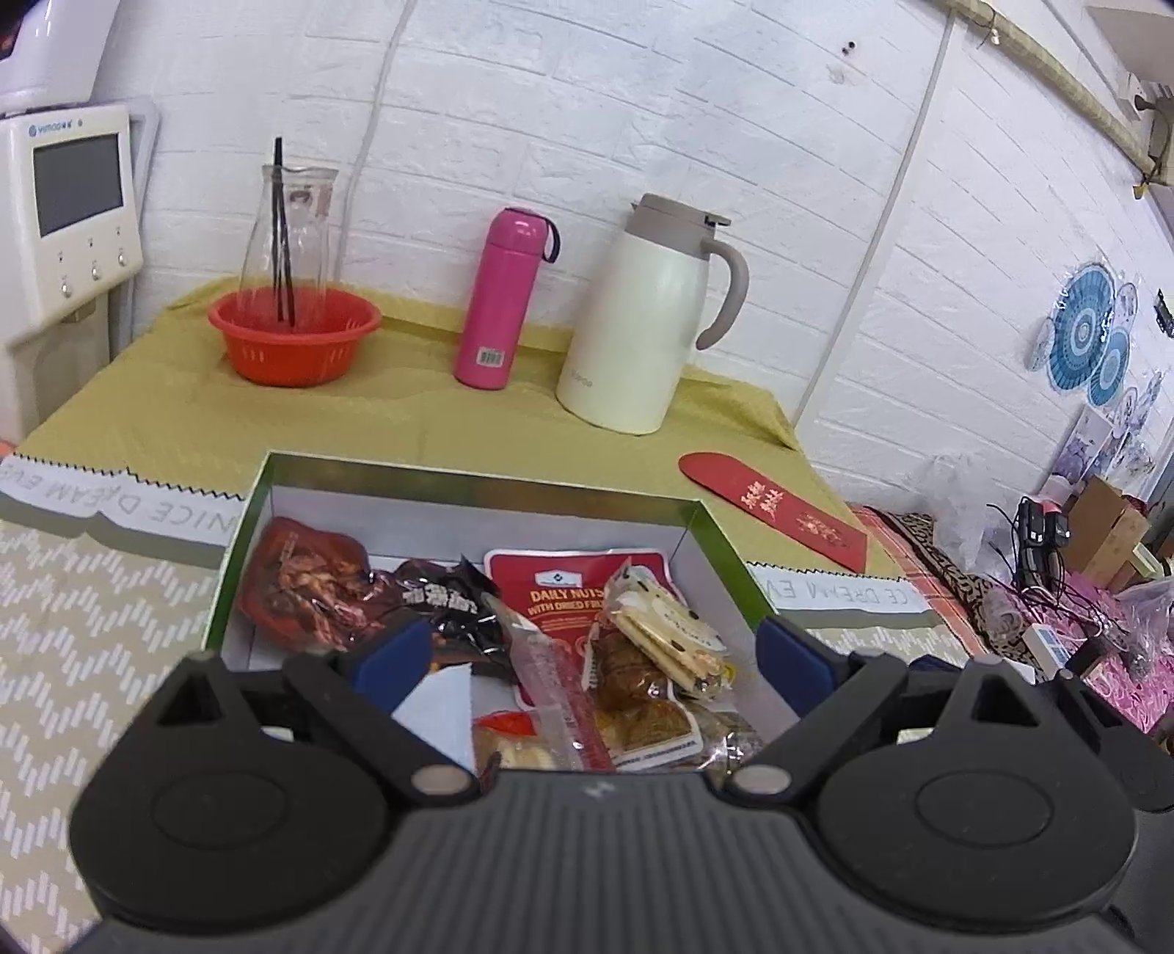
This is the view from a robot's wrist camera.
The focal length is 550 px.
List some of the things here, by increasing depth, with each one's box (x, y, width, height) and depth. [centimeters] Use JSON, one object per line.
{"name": "snack package", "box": [473, 712, 85, 63], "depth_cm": 21.8}
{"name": "snack package", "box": [486, 595, 127, 176], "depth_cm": 23.4}
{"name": "snack package", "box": [238, 517, 163, 135], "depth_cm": 23.6}
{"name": "snack package", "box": [485, 550, 217, 221], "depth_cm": 24.2}
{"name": "snack package", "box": [671, 702, 94, 82], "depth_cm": 24.3}
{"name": "snack package", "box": [387, 558, 130, 124], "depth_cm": 26.4}
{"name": "snack package", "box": [603, 564, 129, 135], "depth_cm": 26.8}
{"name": "open cardboard box", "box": [204, 452, 592, 287], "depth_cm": 30.4}
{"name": "glass carafe", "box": [238, 164, 99, 169], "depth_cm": 42.8}
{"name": "red plastic basket", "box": [209, 289, 173, 98], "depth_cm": 42.9}
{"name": "pink thermos bottle", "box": [454, 208, 107, 182], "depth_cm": 51.3}
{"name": "white thermal jug", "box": [556, 194, 192, 240], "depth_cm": 55.6}
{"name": "red envelope", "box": [679, 452, 188, 122], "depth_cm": 57.6}
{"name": "clear plastic bag", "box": [921, 455, 84, 118], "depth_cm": 85.2}

